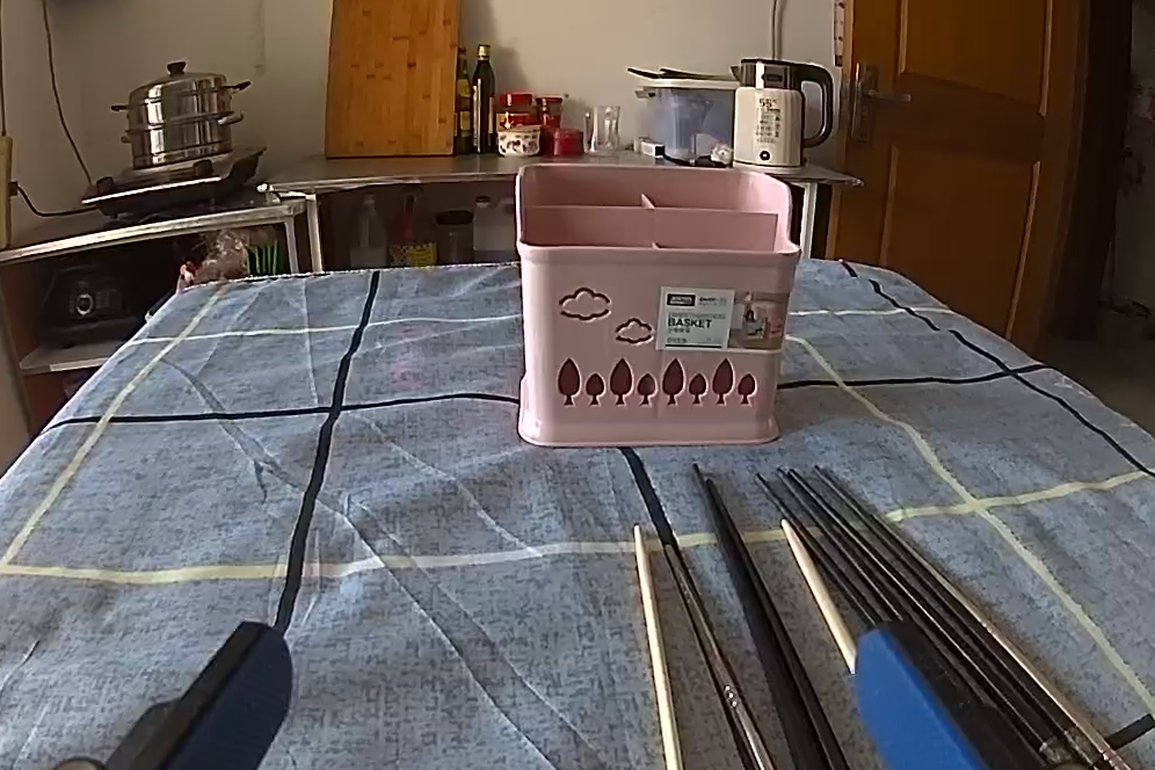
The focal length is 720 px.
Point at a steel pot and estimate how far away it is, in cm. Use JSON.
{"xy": [182, 118], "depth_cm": 119.1}
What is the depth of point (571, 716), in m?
0.221
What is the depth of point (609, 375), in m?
0.374
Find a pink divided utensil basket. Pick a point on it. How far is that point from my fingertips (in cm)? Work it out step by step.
Where the fingertips would meet: at (567, 612), depth ≈ 13.1 cm
Pink divided utensil basket: at (659, 275), depth ≈ 34.6 cm
Forward = object depth − fingertip depth = 34.6 − 13.1 = 21.5 cm
Right of the fingertips ≈ 4.5 cm
Down from the fingertips ≈ -10.9 cm
Straight-line distance = √(forward² + right² + down²) = √(21.5² + 4.5² + (-10.9)²) = 24.5 cm
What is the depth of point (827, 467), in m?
0.361
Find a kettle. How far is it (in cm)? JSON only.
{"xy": [768, 102], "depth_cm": 126.5}
